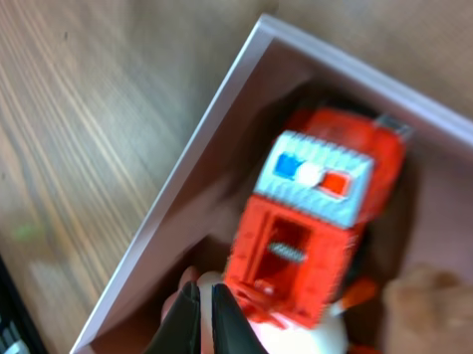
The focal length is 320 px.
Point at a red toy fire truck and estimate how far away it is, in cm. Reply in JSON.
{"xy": [333, 163], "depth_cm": 12.4}
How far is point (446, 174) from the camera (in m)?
0.162
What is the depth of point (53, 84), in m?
0.302
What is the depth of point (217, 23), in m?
0.218
